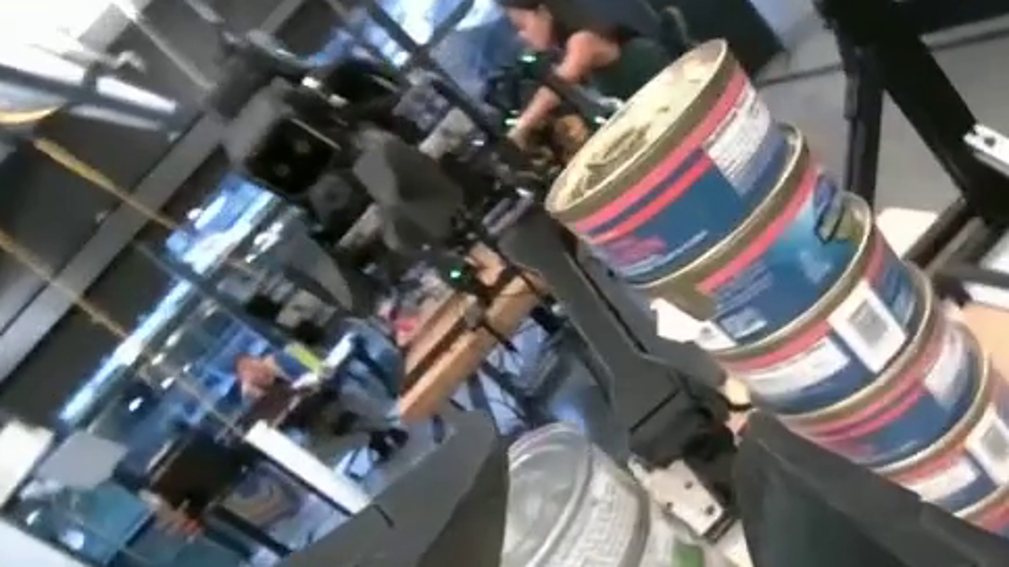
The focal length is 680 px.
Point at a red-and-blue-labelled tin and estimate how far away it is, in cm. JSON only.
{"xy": [807, 367], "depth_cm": 24.3}
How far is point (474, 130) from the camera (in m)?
0.392
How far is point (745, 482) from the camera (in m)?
0.099
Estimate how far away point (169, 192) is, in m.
3.718
